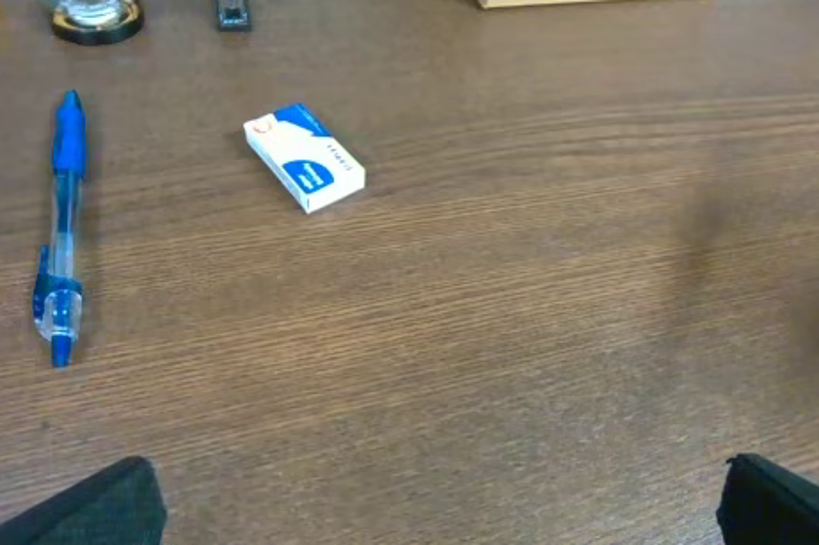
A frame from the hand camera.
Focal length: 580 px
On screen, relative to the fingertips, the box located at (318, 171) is higher.
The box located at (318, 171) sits 251mm from the camera.
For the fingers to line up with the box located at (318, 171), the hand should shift 56mm left.
